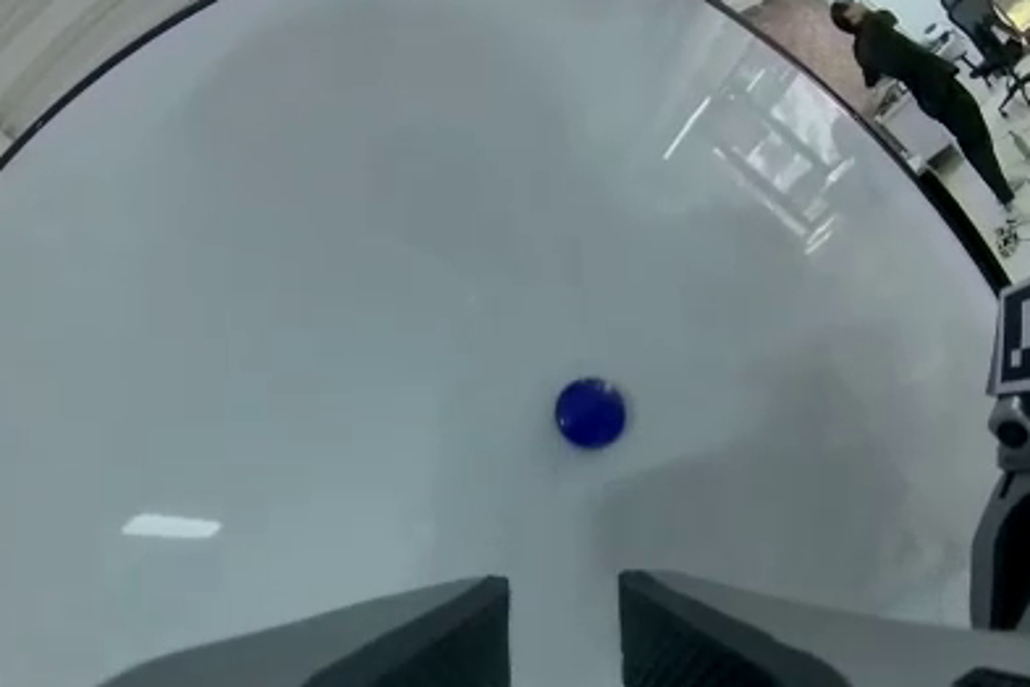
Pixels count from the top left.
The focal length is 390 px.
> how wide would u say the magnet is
1.6 inches
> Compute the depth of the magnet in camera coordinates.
8.3 inches
